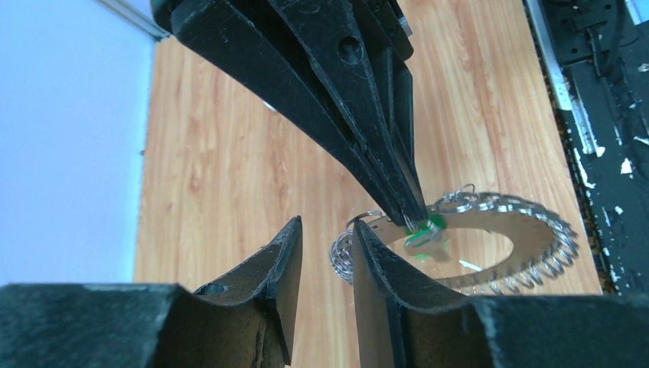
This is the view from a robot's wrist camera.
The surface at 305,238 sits 18.6 in from the camera.
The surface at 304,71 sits 4.7 in from the camera.
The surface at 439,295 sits 2.8 in from the camera.
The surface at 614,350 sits 1.2 in from the camera.
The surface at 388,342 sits 2.5 in from the camera.
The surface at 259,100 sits 22.5 in from the camera.
